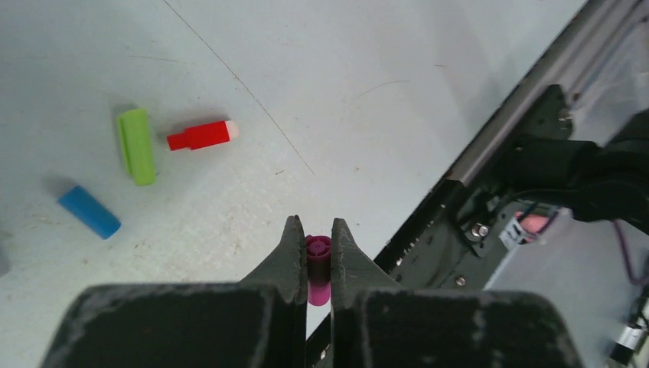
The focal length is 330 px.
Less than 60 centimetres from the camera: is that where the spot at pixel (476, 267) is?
yes
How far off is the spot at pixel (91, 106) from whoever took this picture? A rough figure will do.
17 centimetres
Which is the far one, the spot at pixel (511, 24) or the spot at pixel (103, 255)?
the spot at pixel (511, 24)
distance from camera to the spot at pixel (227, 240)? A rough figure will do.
22 centimetres
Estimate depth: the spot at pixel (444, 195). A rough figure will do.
31 centimetres
